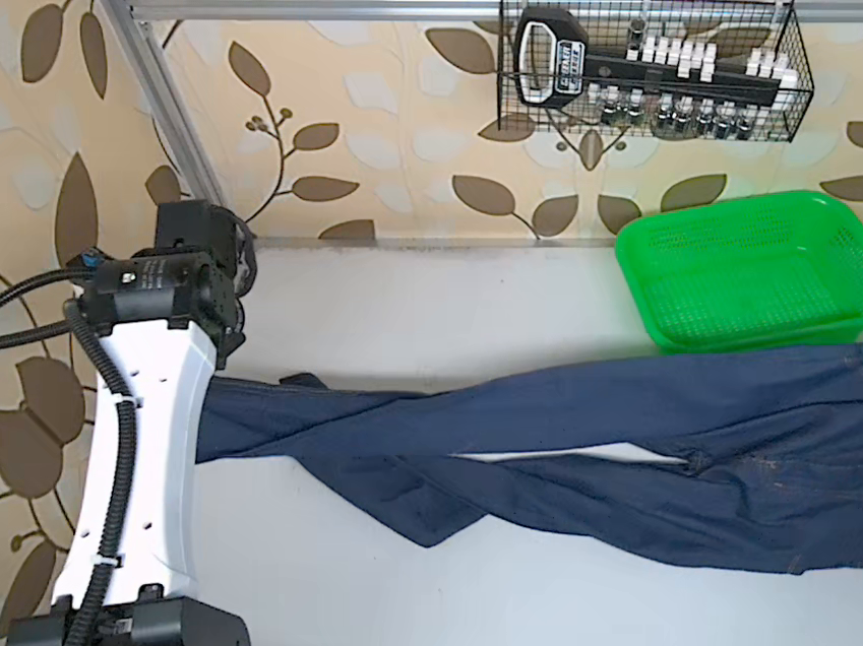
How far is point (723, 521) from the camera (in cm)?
86.1
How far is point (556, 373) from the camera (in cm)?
85.1
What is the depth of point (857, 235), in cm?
113.0
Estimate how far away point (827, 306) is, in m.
1.149
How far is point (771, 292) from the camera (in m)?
1.166
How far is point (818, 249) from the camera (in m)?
1.186
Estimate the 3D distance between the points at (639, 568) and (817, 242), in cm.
60.3
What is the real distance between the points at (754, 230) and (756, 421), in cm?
41.8
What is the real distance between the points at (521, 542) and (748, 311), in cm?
49.4
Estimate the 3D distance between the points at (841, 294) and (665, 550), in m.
0.516
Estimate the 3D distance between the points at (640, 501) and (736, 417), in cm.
15.7
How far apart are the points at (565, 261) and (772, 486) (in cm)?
52.3
